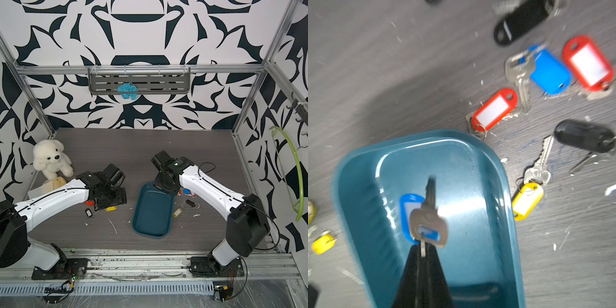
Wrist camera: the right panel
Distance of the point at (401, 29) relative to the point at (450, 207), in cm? Around 19.6 cm, point to point.
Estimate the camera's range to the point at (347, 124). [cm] 20.0 cm, roughly.
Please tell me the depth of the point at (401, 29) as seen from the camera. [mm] Depth: 171 mm.
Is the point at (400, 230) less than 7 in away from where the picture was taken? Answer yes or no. No.
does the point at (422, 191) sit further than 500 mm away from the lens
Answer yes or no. No.
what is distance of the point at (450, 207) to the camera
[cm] 21.8 cm from the camera.
